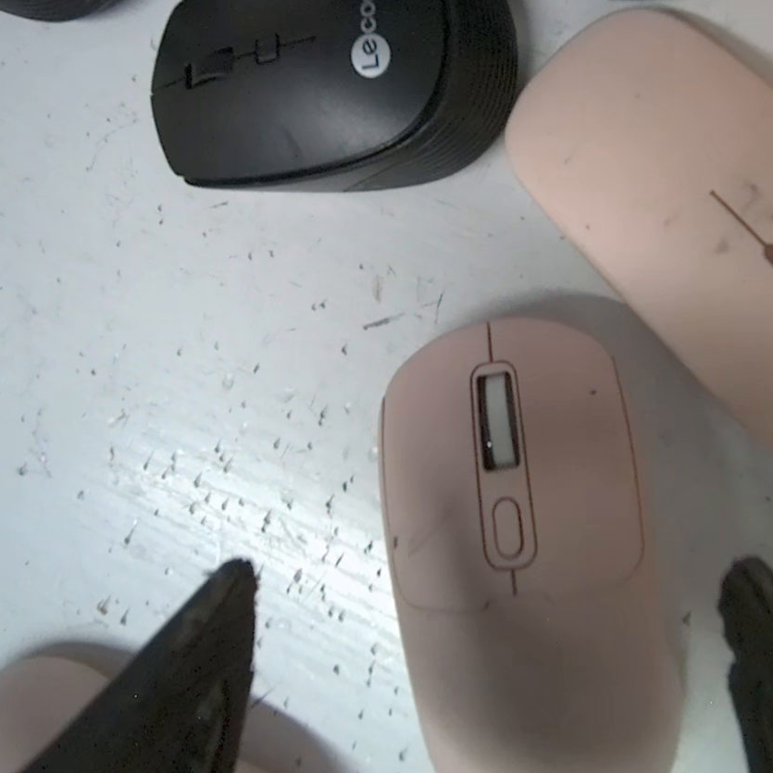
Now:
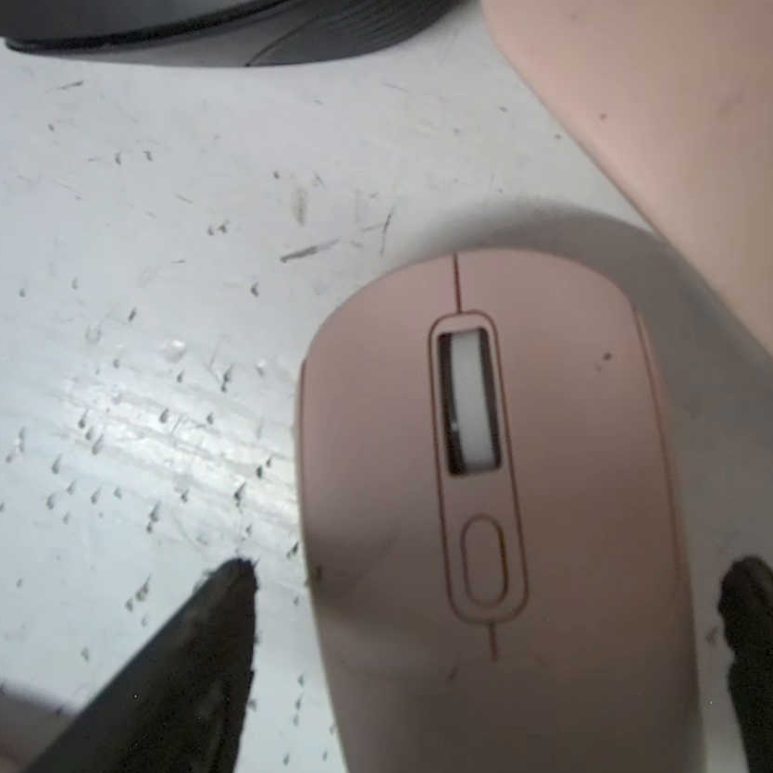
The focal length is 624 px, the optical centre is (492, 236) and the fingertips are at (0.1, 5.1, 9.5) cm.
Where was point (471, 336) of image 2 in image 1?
[499, 377]
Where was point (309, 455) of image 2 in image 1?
[387, 459]
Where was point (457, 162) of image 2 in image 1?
[490, 257]
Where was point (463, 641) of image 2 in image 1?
[493, 582]
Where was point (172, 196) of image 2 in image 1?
[287, 282]
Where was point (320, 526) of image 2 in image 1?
[396, 508]
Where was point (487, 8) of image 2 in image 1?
[510, 151]
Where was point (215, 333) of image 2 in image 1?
[315, 382]
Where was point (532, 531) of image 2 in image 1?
[540, 508]
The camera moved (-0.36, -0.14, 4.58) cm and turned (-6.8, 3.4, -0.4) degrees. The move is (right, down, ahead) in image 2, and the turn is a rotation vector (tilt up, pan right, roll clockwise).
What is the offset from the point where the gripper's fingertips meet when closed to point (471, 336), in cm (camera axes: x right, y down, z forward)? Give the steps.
Same point in image 1: (499, 377)
Lens distortion: small, but non-square pixels can throw off triangulation
Depth by eye ≈ 9.4 cm
Right of the camera = (x - centre x) · depth / focal length = (471 - 492) · 9.4 / 624 = -0.3 cm
Down from the camera = (y - centre y) · depth / focal length = (336 - 236) · 9.4 / 624 = 1.5 cm
From the fingertips = (right, down, depth) - fingertips = (-0.3, 1.5, 9.4) - (0.1, 5.1, 9.5) = (-0.4, -3.6, -0.1) cm
Would the fingertips close on that exact spot? no
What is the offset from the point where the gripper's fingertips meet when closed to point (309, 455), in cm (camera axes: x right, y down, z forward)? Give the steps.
Same point in image 1: (387, 459)
Lens distortion: small, but non-square pixels can throw off triangulation
Depth by eye ≈ 9.4 cm
Right of the camera ≈ -2.8 cm
Down from the camera ≈ 3.1 cm
From the fingertips = (right, down, depth) - fingertips = (-2.8, 3.1, 9.4) - (0.1, 5.1, 9.5) = (-2.9, -2.0, -0.1) cm
Would the fingertips close on that exact spot? maybe
